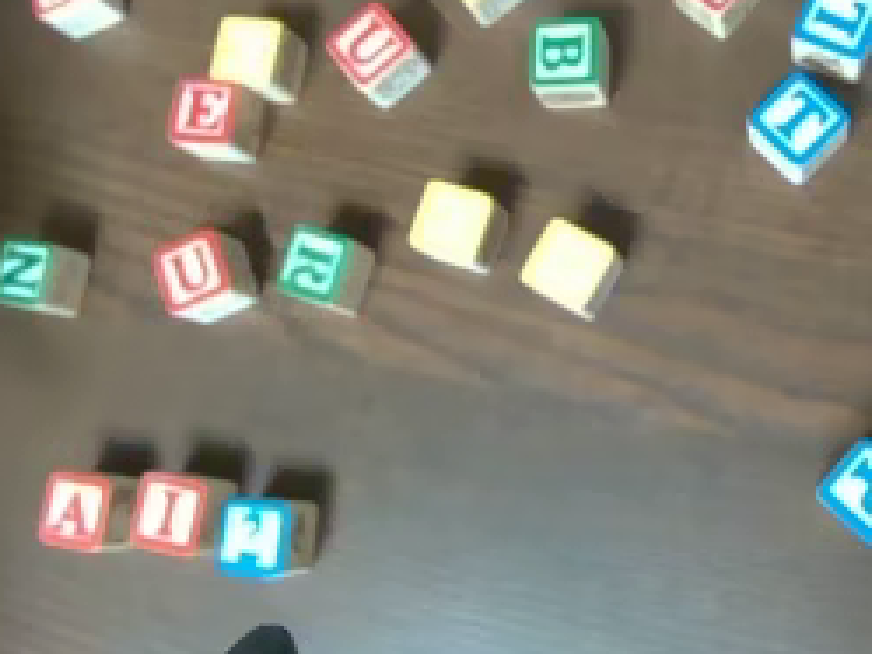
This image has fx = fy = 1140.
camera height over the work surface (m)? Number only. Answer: 0.480
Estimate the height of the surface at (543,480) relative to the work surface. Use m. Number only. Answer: 0.000
